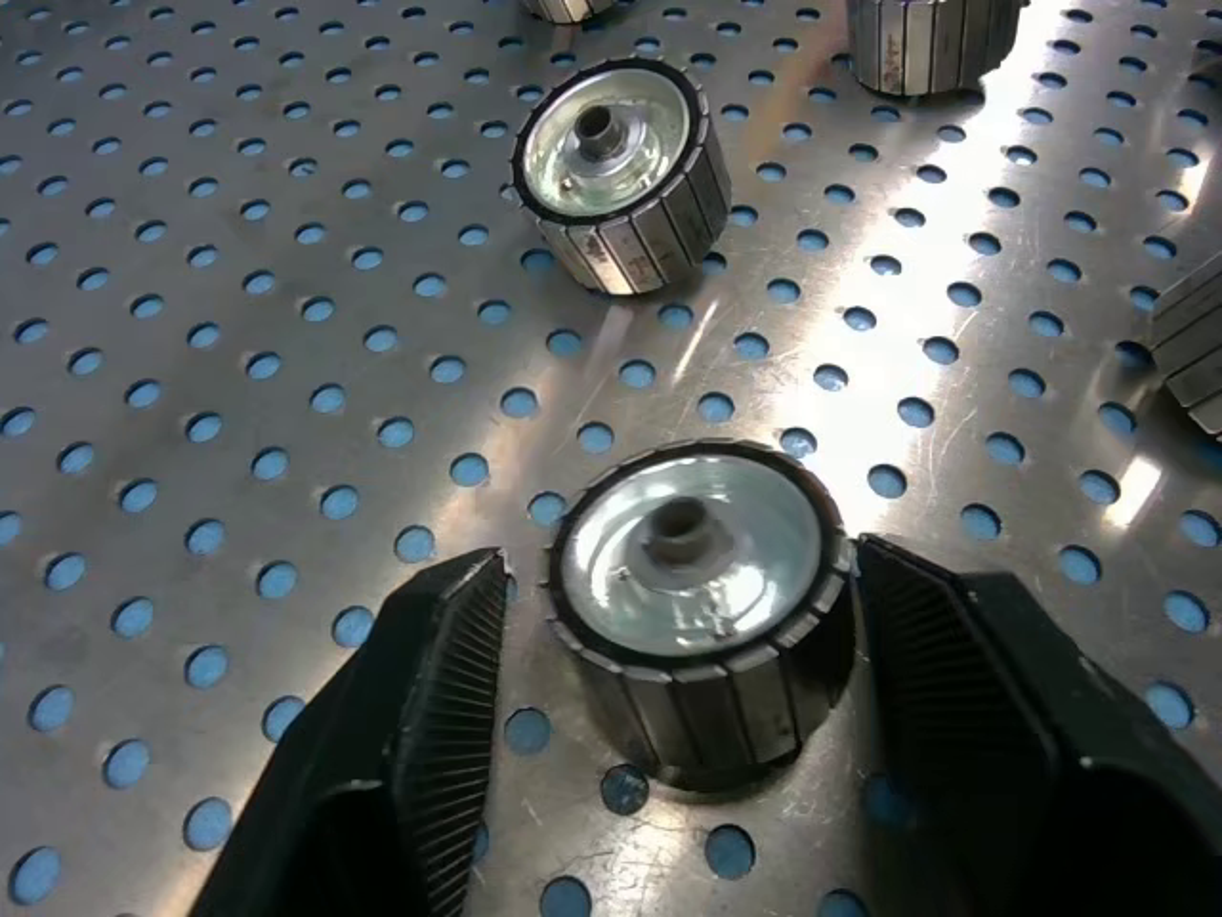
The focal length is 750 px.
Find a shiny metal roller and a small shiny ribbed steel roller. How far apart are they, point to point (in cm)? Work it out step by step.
Shiny metal roller: pixel (701, 562), depth ≈ 9.0 cm
Small shiny ribbed steel roller: pixel (913, 46), depth ≈ 15.5 cm
Difference in the image plane ≈ 11.4 cm
Depth difference = 15.5 - 9.0 = 6.5 cm
Straight-line distance = √(difference in the image plane² + depth difference²) = √(11.4² + 6.5²) = 13.1 cm
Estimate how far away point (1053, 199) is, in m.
0.152
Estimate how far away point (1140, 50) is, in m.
0.177
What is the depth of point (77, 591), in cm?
11.5
